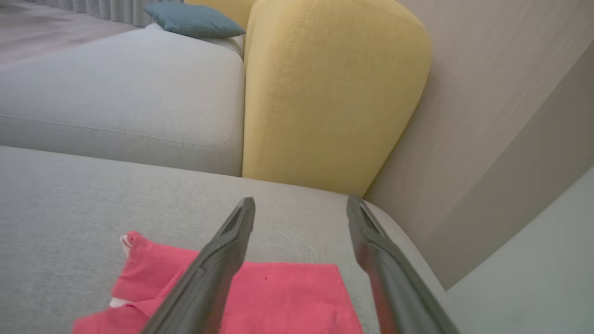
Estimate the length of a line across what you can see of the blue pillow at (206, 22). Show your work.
Actual size ≈ 51.6 cm
Endpoints: (150, 16), (240, 26)
Apparent size = √((240 − 150)² + (26 − 16)²) = 91 px
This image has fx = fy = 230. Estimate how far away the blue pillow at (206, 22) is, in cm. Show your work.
Distance = focal length × actual size ÷ apparent size = 230 × 51.6 ÷ 91 = 130.4 cm
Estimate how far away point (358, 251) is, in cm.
8.7
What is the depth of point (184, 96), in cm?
57.6
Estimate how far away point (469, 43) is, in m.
0.379
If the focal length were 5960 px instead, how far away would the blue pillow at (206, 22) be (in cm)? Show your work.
Distance = focal length × actual size ÷ apparent size = 5960 × 51.6 ÷ 91 = 3379.5 cm
